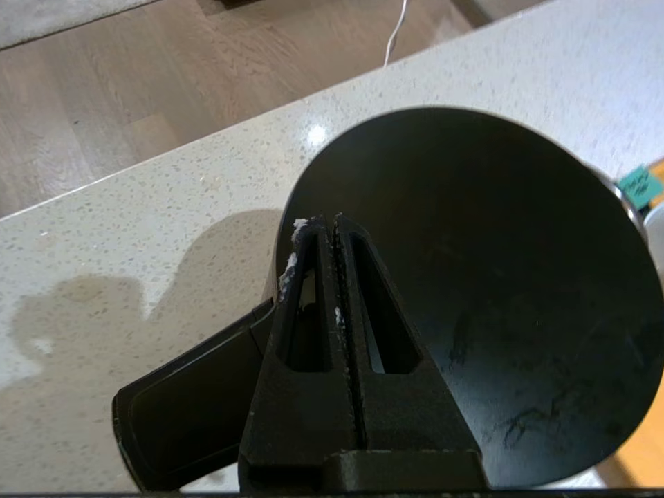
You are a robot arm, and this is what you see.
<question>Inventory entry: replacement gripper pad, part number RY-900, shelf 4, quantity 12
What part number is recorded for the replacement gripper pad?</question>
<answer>RY-900</answer>
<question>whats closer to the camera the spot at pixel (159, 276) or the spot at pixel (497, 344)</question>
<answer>the spot at pixel (497, 344)</answer>
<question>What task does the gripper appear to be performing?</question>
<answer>Reaching toward a round black object</answer>
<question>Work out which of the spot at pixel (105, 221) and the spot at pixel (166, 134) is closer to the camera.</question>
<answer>the spot at pixel (105, 221)</answer>
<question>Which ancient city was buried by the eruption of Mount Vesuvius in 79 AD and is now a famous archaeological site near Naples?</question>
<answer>The city was Pompeii.</answer>
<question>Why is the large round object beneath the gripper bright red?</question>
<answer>The large round object is not bright red; it is black.</answer>
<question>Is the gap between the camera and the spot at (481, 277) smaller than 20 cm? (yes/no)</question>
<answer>yes</answer>
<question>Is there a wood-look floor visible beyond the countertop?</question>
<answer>Yes, there is.</answer>
